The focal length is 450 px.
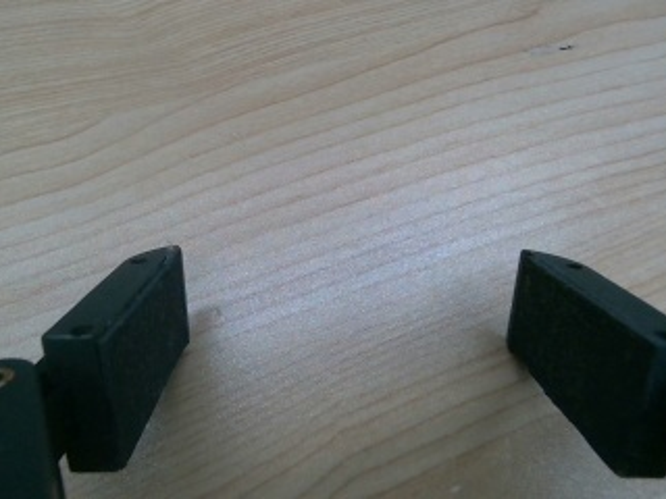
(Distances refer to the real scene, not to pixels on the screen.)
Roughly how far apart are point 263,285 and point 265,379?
2.4 cm

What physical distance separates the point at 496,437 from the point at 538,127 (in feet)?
0.313

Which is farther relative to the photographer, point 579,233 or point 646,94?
point 646,94

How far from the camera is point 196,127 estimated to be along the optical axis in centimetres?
13.8

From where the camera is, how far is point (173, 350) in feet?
0.278

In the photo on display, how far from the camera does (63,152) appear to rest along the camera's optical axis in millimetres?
131

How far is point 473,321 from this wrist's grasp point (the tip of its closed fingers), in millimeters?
34

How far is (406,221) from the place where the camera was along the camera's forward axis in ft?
0.417

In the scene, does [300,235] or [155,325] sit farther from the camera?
[300,235]

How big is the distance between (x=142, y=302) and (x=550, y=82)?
149 mm

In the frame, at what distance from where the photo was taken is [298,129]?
0.459 ft

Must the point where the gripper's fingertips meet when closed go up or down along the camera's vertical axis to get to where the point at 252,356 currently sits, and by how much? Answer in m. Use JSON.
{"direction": "down", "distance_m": 0.018}

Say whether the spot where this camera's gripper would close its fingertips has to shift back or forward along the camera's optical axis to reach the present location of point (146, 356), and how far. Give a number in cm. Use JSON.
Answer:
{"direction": "back", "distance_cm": 4.1}

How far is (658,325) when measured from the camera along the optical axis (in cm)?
6.7

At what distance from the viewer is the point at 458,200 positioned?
132 mm

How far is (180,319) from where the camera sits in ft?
0.286

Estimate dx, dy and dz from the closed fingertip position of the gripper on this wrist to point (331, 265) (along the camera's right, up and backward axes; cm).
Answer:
(-0.3, 0.3, -0.6)

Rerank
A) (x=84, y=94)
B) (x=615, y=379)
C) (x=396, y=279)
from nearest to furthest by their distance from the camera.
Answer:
(x=615, y=379) → (x=396, y=279) → (x=84, y=94)

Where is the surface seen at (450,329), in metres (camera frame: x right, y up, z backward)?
(0.029, -0.020, -0.114)

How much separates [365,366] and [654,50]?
155 millimetres

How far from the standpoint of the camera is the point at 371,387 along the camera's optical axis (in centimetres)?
10.6

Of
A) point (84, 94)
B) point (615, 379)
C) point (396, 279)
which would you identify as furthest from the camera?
point (84, 94)

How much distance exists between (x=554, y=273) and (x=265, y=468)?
0.071 meters

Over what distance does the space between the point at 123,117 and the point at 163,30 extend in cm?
4.2

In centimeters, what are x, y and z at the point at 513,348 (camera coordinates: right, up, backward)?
(4.2, -2.3, -10.9)

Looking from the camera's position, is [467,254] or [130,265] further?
[467,254]

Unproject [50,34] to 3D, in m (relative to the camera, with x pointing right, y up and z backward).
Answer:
(-0.100, 0.077, -0.154)
